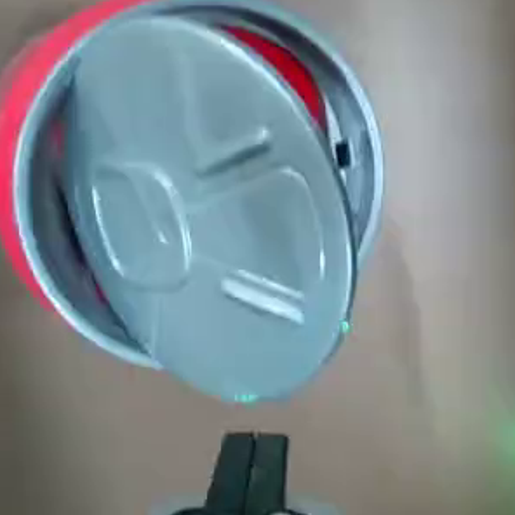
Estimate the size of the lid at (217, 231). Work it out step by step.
Actual span: about 15.1 cm
Endpoints: (142, 16), (274, 395)
Span in the image = sqrt((274 - 142)^2 + (395 - 16)^2) = 401 px
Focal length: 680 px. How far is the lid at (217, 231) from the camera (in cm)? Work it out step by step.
Distance from the camera = focal length * actual span / span in the image = 680 * 15.1 / 401 = 25.6 cm
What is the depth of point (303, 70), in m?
0.307
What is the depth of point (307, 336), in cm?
23.9
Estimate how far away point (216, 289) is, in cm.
26.2
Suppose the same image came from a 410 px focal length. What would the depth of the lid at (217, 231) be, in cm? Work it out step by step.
Distance from the camera = focal length * actual span / span in the image = 410 * 15.1 / 401 = 15.4 cm
